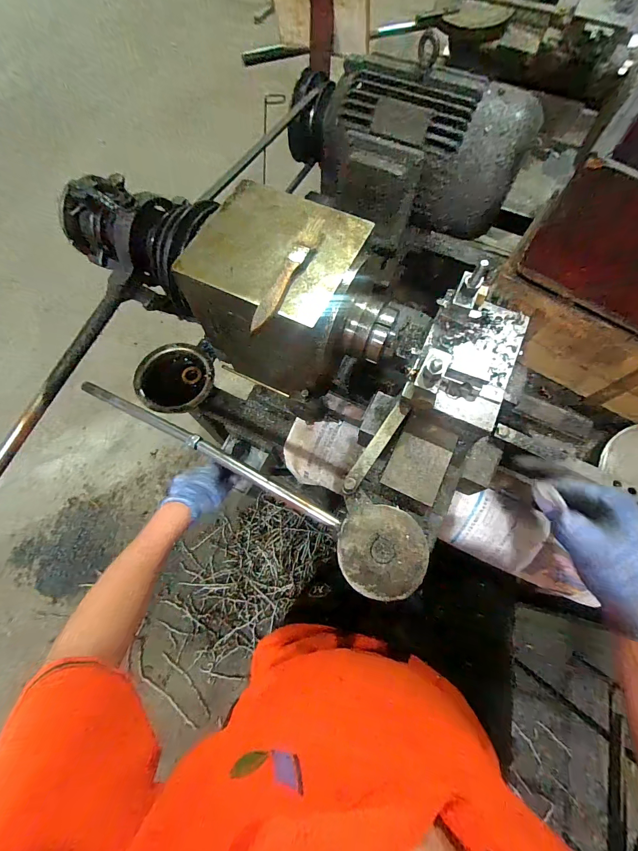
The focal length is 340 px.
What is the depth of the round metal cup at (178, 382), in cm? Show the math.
Edges: (133, 378), (214, 378)
True size ≈ 14.5 cm
Size in the image = 214 - 133 = 81 px
Distance = focal length × true size / size in the image = 340 × 14.5 / 81 = 60.9 cm
